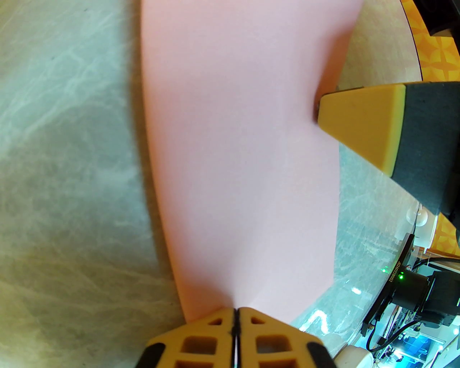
Move the end effector until it points at the pink sheet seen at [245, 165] — how far in each direction, sideways and vertical?
That's 1.1 centimetres to the right and 5.4 centimetres up.
how much further forward from the fingertips to the pink sheet
Approximately 1.3 centimetres.
